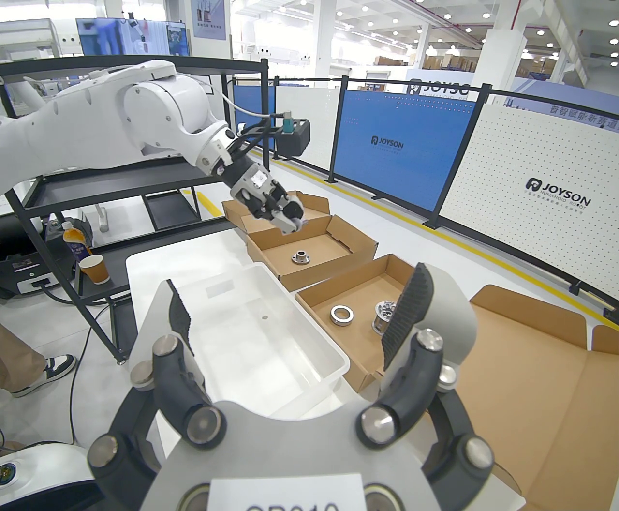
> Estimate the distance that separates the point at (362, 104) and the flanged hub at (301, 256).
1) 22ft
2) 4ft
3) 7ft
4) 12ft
3)
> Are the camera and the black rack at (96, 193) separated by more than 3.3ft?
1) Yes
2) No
2)
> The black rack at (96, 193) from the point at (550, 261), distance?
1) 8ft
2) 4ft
1)
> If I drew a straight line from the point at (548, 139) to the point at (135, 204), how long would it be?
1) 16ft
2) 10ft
2)
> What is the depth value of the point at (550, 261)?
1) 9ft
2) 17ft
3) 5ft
3)
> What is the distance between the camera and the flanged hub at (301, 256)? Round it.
2ft
